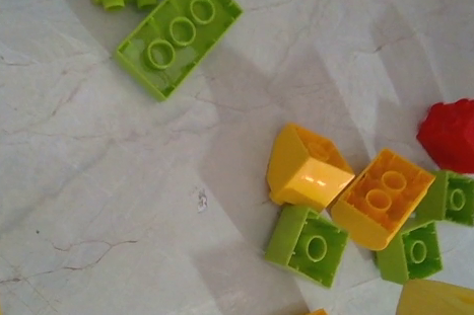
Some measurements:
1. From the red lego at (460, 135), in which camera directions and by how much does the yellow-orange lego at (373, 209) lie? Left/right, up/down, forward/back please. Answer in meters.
Left: 0.068 m, down: 0.041 m, back: 0.030 m
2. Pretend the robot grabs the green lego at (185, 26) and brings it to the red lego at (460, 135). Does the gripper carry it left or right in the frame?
Right
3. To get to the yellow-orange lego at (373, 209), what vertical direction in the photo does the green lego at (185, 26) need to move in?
Down
